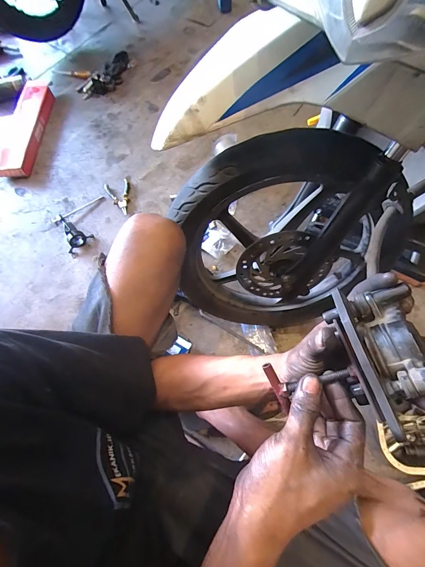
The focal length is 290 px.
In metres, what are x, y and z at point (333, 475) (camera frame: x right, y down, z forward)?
(0.089, 0.141, 0.210)

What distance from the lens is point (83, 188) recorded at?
1.096 meters

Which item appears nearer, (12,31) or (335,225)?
(335,225)

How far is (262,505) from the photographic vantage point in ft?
0.680

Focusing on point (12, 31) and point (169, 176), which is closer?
point (169, 176)

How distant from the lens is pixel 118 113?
124.6 centimetres

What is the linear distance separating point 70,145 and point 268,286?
1.100 meters

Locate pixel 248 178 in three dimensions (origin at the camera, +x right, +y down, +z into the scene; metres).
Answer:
(0.057, -0.167, 0.453)

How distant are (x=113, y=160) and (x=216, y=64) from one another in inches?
34.23

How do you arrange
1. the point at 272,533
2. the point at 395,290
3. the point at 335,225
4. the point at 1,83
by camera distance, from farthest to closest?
1. the point at 1,83
2. the point at 335,225
3. the point at 395,290
4. the point at 272,533

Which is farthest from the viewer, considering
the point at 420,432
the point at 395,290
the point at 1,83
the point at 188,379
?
the point at 1,83

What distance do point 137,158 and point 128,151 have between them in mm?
54

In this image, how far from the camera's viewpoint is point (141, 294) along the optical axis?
424mm

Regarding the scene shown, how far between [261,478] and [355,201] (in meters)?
0.389

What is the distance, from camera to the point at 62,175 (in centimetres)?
114.8

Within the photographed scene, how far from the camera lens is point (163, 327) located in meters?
0.515

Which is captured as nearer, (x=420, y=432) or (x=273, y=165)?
(x=273, y=165)

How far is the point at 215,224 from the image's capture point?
0.958 metres

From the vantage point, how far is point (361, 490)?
393mm

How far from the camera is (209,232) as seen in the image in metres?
0.958

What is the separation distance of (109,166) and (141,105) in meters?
0.327

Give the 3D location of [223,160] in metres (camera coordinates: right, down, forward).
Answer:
(0.018, -0.201, 0.466)

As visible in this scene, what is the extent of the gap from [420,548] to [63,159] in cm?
144.9
